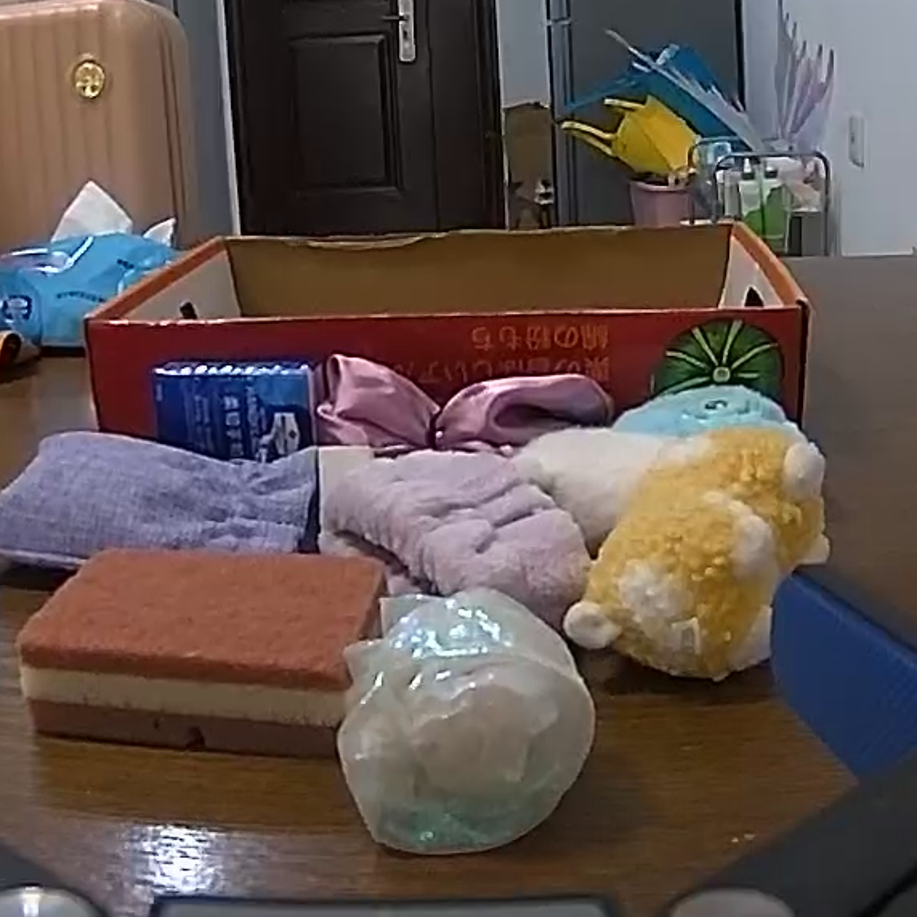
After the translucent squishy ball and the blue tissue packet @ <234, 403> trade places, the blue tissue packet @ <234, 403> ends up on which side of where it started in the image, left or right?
Right.
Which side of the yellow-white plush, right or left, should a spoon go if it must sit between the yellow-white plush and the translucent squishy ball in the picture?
Left.
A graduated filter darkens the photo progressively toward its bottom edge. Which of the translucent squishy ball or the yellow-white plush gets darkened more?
The translucent squishy ball.
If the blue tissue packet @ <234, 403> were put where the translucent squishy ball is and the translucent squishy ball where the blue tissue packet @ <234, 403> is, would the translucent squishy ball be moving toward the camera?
No.
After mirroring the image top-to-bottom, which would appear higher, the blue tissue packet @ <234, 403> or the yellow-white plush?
The yellow-white plush.
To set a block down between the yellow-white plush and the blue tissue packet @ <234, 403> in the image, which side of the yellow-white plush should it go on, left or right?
Left.
